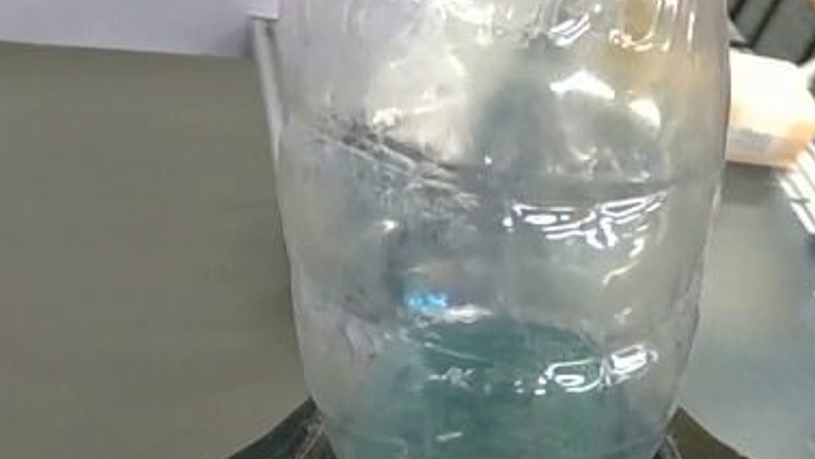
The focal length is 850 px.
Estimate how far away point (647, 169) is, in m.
0.09
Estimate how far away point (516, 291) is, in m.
0.09
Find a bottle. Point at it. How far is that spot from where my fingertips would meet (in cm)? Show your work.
Where the fingertips would meet: at (493, 390), depth: about 14.9 cm
Bottle: at (503, 9), depth: about 7.9 cm
Ahead = object depth - fingertip depth = 7.9 - 14.9 = -7.0 cm
Right of the fingertips: about 0.1 cm
Down from the fingertips: about -4.5 cm
Distance = sqrt(ahead^2 + right^2 + down^2) = sqrt((-7.0)^2 + 0.1^2 + (-4.5)^2) = 8.3 cm
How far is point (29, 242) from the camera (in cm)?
56.5
